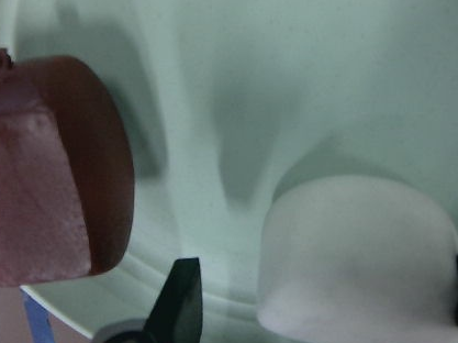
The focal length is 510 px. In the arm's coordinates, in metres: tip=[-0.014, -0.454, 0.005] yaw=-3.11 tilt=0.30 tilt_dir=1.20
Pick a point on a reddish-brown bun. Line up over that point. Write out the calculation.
Reddish-brown bun: pixel (35, 166)
Where the gripper would land: (324, 279)
Error right in the image ≈ -0.068 m
Error up in the image ≈ 0.054 m
Image right, in the arm's axes = (cos(yaw), sin(yaw)) = (cos(-3.11), sin(-3.11)) = (-1.000, -0.032)
Image up, in the arm's axes = (-sin(yaw), cos(yaw)) = (0.032, -1.000)
Move = error right × image right + error up × image up = -0.068 × (-1.000, -0.032) + 0.054 × (0.032, -1.000) = (0.070, -0.052) m
Target = tip + move = (-0.014, -0.454) + (0.070, -0.052) = (0.056, -0.506) m
Distance to move = √(0.070² + (-0.052)²) = 0.087 m
Lined up before the move (within 0.02 m)? 0.087 ≥ 0.02, so no
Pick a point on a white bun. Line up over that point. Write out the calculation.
White bun: pixel (354, 264)
Where the gripper would land: (324, 279)
Error right in the image ≈ 0.009 m
Error up in the image ≈ 0.022 m
Image right, in the arm's axes = (cos(yaw), sin(yaw)) = (cos(-3.11), sin(-3.11)) = (-1.000, -0.032)
Image up, in the arm's axes = (-sin(yaw), cos(yaw)) = (0.032, -1.000)
Move = error right × image right + error up × image up = 0.009 × (-1.000, -0.032) + 0.022 × (0.032, -1.000) = (-0.008, -0.022) m
Target = tip + move = (-0.014, -0.454) + (-0.008, -0.022) = (-0.022, -0.476) m
Distance to move = √((-0.008)² + (-0.022)²) = 0.023 m
Lined up before the move (within 0.02 m)? 0.023 ≥ 0.02, so no
